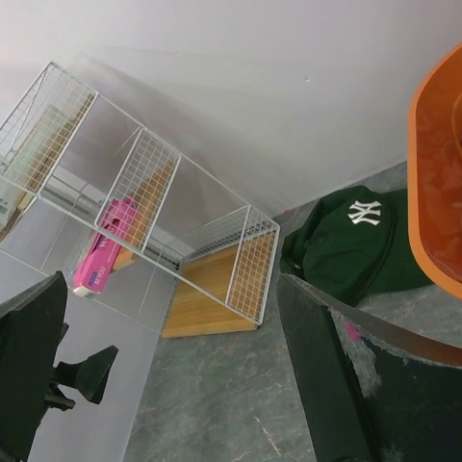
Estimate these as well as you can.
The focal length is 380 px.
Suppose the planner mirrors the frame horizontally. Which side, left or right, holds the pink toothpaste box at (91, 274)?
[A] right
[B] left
[A] right
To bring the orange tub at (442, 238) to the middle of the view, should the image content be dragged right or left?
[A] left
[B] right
[A] left
